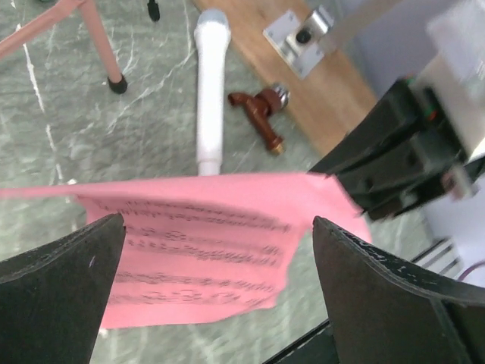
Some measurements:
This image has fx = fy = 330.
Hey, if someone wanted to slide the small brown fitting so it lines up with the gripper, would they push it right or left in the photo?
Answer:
left
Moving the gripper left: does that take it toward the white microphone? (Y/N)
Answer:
Y
